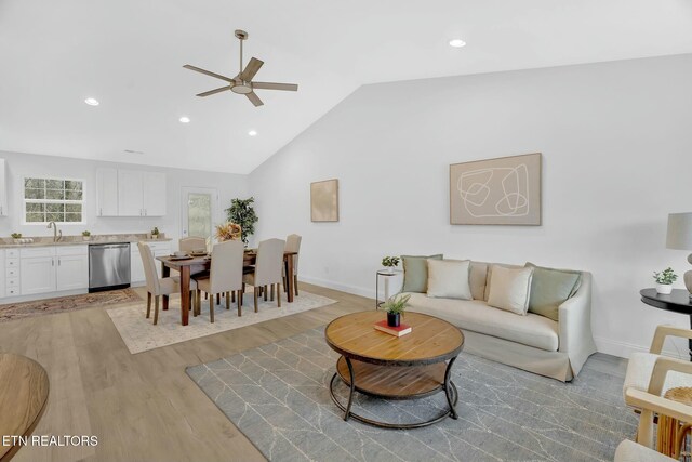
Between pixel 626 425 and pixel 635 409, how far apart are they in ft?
1.50

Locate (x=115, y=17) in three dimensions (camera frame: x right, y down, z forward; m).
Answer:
(-2.35, -2.16, 3.25)

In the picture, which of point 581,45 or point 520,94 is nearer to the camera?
point 581,45

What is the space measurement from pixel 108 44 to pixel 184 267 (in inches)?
103

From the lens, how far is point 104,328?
380cm

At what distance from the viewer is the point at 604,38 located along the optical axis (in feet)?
8.68

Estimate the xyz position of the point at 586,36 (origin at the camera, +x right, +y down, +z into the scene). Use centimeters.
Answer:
(200, -162, 266)

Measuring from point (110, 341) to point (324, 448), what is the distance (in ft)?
9.29

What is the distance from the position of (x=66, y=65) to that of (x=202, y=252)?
268 centimetres

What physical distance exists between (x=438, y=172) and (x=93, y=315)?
5.02m

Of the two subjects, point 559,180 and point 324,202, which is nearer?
point 559,180

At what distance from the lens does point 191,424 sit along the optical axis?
2068 millimetres

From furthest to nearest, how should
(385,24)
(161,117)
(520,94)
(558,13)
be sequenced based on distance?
1. (161,117)
2. (520,94)
3. (385,24)
4. (558,13)

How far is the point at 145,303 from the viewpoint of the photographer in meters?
4.88

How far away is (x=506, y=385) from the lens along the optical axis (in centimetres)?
254

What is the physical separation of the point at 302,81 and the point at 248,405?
4.31 metres

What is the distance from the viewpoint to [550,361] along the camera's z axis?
2635mm

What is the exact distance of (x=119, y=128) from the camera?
515 centimetres

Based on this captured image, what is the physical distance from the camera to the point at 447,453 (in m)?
1.81

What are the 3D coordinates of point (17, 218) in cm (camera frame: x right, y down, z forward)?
(-549, -22, 536)

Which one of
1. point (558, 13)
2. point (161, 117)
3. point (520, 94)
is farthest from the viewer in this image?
point (161, 117)

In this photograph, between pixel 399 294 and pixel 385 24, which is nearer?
pixel 385 24

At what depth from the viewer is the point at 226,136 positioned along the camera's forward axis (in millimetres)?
6113
